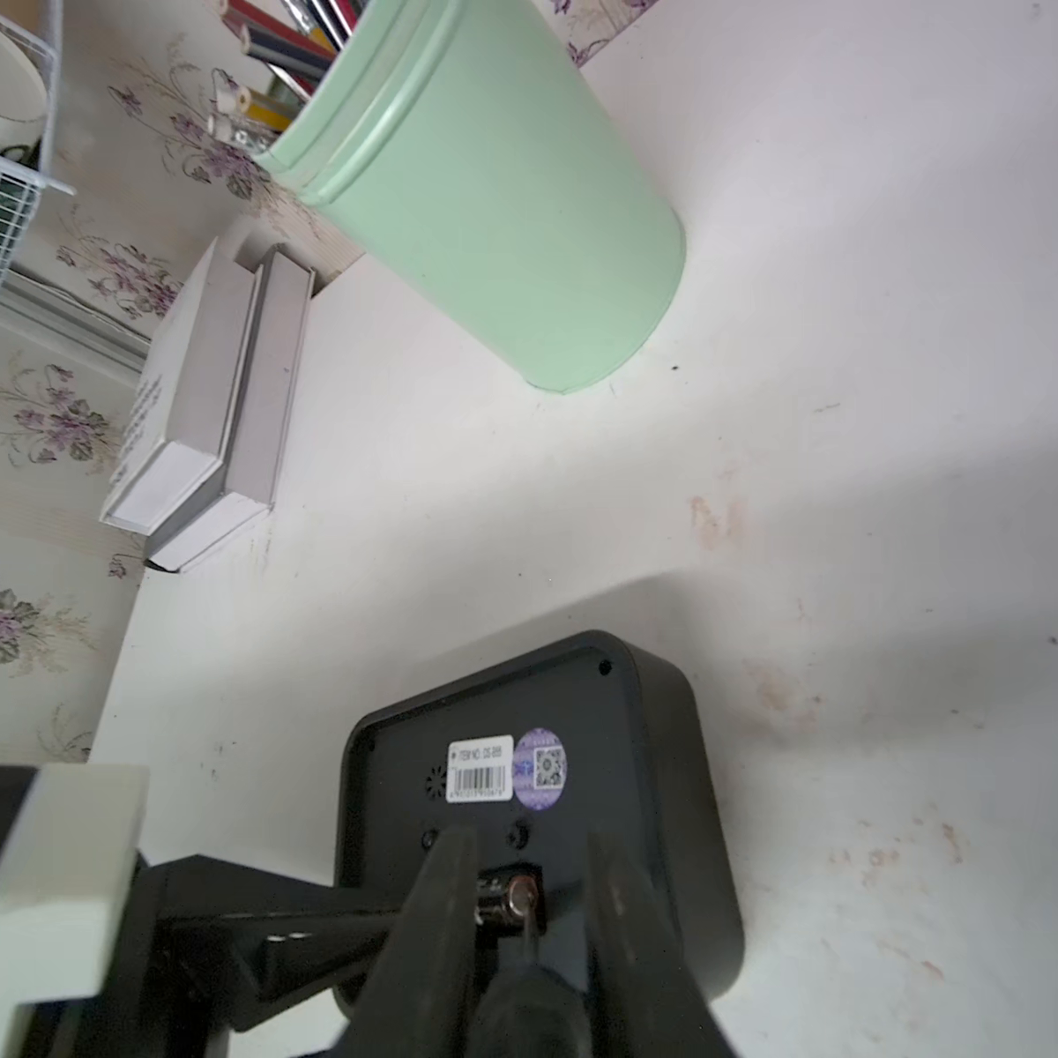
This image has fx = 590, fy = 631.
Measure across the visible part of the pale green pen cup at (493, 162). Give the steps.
True size ≈ 15.3 cm
Opposite edges: (347, 46), (669, 302)
Size in the image = √((669 − 347)² + (302 − 46)²) = 411 px
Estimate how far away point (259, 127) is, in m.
0.199
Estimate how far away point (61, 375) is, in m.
0.687
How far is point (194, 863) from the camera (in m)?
0.180
